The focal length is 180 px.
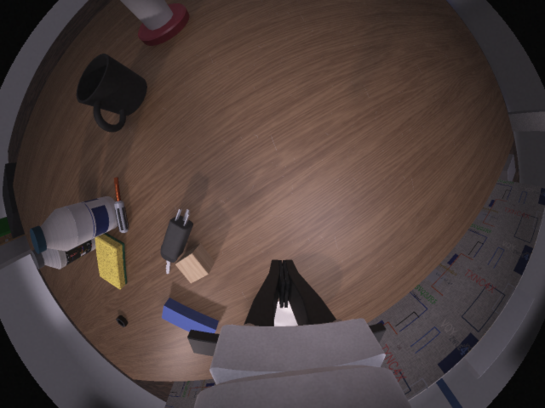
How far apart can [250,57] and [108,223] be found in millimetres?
307

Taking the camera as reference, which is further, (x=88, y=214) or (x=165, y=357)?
(x=165, y=357)

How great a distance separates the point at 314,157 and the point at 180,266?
0.213 m

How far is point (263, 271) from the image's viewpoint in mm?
239

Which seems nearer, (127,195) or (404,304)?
(127,195)

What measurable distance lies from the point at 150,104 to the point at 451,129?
1.661ft

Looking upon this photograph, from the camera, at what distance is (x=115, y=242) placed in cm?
21.5

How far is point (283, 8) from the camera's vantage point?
167mm

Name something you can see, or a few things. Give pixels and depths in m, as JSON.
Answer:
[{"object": "mug", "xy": [112, 90], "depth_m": 0.127}, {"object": "bottle", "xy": [76, 224], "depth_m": 0.131}, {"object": "screwdriver", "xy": [120, 210], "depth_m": 0.204}, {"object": "block", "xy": [195, 263], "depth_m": 0.200}, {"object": "sponge", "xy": [111, 259], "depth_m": 0.207}, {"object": "nut", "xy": [122, 320], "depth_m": 0.249}]

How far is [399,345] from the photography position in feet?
0.961

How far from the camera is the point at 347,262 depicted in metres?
0.241

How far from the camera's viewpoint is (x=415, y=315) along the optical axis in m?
0.334

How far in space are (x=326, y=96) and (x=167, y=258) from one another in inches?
12.25

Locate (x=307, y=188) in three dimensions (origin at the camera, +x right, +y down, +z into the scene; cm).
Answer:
(4.3, -1.9, 22.0)

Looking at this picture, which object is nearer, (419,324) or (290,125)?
(290,125)

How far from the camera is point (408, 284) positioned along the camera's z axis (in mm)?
257

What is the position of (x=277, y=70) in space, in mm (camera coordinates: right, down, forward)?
(6, -169, 191)

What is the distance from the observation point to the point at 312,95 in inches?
7.82
